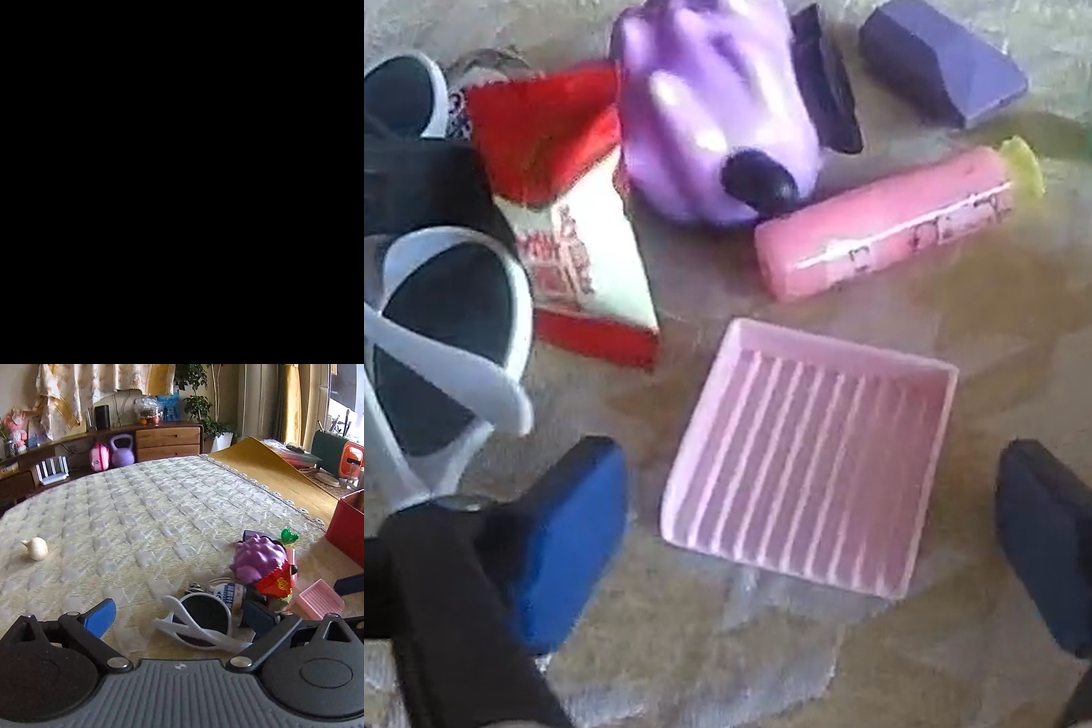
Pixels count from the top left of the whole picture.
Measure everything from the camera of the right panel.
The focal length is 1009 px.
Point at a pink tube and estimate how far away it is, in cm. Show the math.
Pixel: (893, 222)
Endpoints: (883, 177), (914, 254)
Span in the image = sqrt((914 - 883)^2 + (254 - 177)^2) = 83 px
Real span ≈ 1.6 cm
Depth = focal length * real span / span in the image = 1009 * 1.6 / 83 = 19.5 cm
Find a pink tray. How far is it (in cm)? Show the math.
Pixel: (803, 470)
Endpoints: (686, 427), (932, 486)
Span in the image = sqrt((932 - 686)^2 + (486 - 427)^2) = 253 px
Real span ≈ 4.4 cm
Depth = focal length * real span / span in the image = 1009 * 4.4 / 253 = 17.5 cm
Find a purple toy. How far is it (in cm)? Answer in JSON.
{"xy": [710, 100], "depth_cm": 18.1}
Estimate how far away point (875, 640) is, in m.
0.151
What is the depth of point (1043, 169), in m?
0.221
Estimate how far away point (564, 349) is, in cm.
18.5
